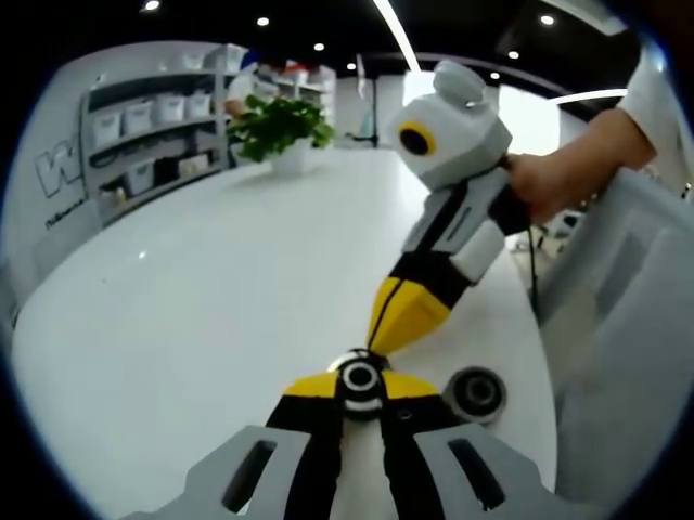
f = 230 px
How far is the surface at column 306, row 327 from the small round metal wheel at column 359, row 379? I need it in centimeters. The straight-line distance between the surface at column 306, row 327 and the small round metal wheel at column 359, row 379 is 7.3 cm.
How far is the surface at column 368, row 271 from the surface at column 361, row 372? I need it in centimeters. The straight-line distance between the surface at column 368, row 271 and the surface at column 361, row 372 is 13.3 cm.
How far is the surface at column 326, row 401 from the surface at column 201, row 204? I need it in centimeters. The straight-line distance between the surface at column 326, row 401 and the surface at column 201, row 204 is 63.1 cm.
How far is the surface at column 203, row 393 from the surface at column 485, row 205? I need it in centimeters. The straight-line distance between the surface at column 203, row 393 and the surface at column 485, row 205 is 21.7 cm.
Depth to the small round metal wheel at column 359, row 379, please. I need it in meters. The camera sees the small round metal wheel at column 359, row 379 at a depth of 0.122 m.
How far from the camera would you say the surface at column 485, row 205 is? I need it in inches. The camera is separated from the surface at column 485, row 205 by 4.2 in.
